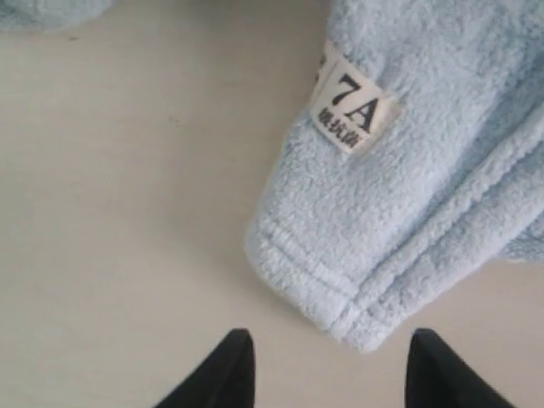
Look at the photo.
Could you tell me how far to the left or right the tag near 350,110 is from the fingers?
Right by 0.6 centimetres

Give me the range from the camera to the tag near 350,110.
15.1 centimetres

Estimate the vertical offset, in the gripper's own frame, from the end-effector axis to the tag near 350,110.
Up by 5.2 centimetres

